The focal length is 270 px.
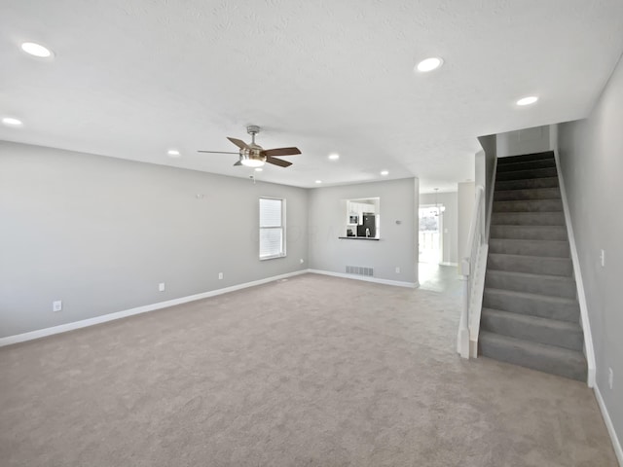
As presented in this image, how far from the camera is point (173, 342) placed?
3275 mm

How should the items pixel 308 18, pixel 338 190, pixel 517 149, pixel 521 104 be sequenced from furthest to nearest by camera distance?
pixel 338 190 → pixel 517 149 → pixel 521 104 → pixel 308 18

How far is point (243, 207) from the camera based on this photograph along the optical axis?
19.6 ft

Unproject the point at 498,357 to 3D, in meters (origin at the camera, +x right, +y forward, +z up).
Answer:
(1.93, 2.78, -1.28)

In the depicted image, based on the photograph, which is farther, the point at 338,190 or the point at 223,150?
the point at 338,190

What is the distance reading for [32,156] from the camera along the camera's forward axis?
3.41m

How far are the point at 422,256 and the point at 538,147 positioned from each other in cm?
519

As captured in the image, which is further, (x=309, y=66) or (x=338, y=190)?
(x=338, y=190)

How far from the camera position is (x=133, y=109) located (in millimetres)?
2383

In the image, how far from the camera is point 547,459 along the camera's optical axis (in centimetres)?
164

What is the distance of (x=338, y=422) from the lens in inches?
77.0

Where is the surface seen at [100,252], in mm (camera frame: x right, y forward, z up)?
(-3104, 3971, -280)

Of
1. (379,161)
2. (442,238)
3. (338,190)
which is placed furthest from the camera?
(442,238)

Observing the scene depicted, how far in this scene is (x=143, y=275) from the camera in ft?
14.5

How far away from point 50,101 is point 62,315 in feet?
9.53

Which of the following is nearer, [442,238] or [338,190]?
[338,190]

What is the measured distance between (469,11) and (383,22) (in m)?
0.40

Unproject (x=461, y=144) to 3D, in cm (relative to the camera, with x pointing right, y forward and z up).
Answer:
(190, 341, 113)

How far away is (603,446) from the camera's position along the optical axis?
172 centimetres

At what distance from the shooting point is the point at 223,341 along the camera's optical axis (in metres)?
3.32

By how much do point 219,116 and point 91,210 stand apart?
279cm

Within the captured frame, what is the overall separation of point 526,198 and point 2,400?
21.2 feet

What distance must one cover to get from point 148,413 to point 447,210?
9211mm
